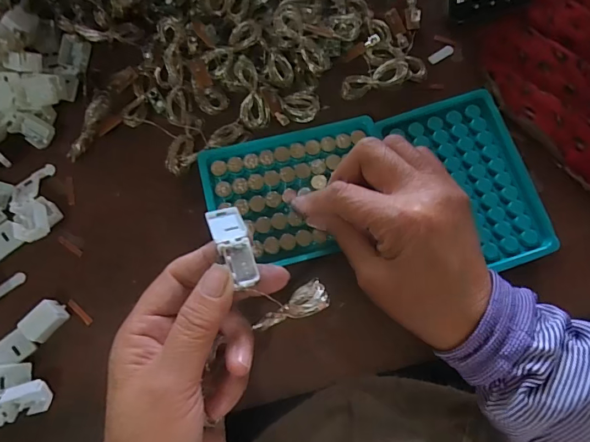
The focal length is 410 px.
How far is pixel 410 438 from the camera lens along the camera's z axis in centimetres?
31.0

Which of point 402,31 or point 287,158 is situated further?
point 402,31

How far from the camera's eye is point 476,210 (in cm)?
30.5

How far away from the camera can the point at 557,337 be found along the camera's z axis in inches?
9.01

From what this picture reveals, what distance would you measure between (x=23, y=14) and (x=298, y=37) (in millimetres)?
212

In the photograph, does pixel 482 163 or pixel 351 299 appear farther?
pixel 482 163

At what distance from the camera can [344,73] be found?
33.0 centimetres

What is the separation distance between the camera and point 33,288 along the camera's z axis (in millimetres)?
292

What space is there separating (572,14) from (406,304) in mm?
305

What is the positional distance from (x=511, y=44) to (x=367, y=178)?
0.640ft

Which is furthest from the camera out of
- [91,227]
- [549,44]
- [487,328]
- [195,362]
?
[549,44]

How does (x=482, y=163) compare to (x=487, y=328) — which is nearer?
(x=487, y=328)

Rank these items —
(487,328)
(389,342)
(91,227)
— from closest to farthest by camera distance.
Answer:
(487,328) < (389,342) < (91,227)

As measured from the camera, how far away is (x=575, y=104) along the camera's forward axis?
1.073 ft

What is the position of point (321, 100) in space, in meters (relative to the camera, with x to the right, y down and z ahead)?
(0.021, -0.095, 0.322)

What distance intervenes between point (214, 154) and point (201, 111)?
0.04m

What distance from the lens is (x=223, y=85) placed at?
318 millimetres

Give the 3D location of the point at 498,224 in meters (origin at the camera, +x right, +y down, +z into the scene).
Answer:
(0.150, 0.002, 0.302)

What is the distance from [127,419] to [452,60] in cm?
34.5

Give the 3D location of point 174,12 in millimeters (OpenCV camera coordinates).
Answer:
(-94, -162, 319)

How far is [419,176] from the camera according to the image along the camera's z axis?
0.779 ft

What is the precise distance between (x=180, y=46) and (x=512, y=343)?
0.978ft

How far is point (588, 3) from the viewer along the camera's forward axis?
350mm
